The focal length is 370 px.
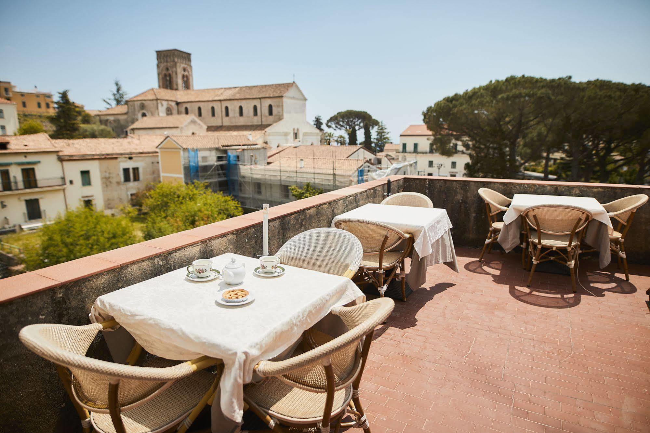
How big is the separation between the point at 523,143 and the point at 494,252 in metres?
19.4

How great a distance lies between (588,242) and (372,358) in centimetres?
304

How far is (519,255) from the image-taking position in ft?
16.3

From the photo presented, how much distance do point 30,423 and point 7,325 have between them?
18.5 inches

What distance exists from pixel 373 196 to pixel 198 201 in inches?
892

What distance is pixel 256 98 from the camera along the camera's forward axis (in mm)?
41875

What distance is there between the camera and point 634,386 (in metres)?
2.33

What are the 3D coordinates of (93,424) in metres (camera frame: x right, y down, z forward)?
(-0.91, 0.82, 1.48)

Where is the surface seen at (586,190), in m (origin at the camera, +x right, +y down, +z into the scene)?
(3.37, -0.33, 4.83)

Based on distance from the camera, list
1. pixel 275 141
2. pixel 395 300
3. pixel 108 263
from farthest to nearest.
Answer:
pixel 275 141, pixel 395 300, pixel 108 263

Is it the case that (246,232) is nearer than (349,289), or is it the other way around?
(349,289)

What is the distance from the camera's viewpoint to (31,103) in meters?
62.7

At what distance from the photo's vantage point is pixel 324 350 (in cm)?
135

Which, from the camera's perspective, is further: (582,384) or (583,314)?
(583,314)

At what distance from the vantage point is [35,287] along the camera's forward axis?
1.62 metres

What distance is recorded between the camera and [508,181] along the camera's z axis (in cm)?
524

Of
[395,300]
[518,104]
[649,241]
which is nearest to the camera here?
[395,300]

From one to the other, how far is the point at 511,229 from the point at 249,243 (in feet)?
9.93

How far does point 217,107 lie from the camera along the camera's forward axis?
144ft

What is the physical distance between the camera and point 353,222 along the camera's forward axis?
3.42m

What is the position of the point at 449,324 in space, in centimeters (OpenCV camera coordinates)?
(104, 91, 314)

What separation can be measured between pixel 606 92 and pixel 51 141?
35225 mm

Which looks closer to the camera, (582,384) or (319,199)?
(582,384)
